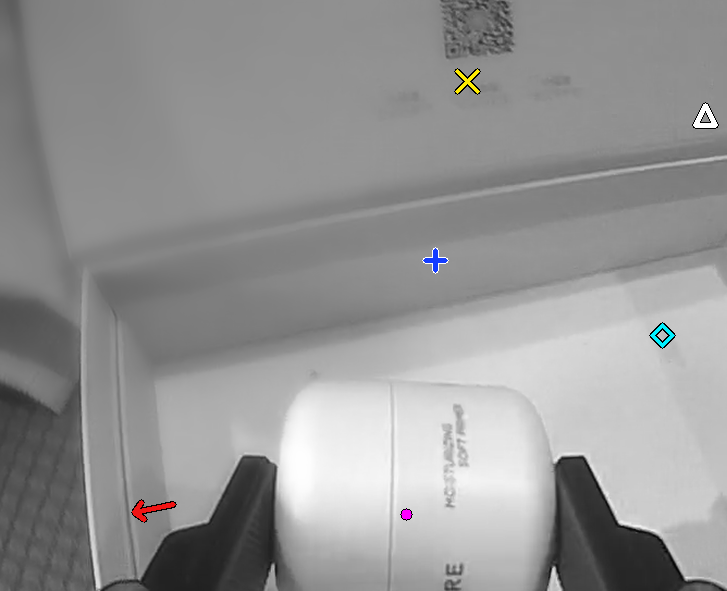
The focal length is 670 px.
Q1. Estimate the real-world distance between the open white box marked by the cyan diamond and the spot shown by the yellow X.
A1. 110 millimetres

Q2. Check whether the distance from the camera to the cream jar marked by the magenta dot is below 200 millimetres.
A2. yes

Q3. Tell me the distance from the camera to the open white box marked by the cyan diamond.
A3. 206 millimetres

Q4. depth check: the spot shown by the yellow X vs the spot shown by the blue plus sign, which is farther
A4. the spot shown by the blue plus sign

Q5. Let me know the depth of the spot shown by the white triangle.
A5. 172 millimetres

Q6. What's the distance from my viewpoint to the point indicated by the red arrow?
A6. 151 millimetres

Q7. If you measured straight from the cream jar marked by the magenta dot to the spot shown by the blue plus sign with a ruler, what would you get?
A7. 104 millimetres

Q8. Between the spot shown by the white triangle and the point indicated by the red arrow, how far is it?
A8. 189 millimetres

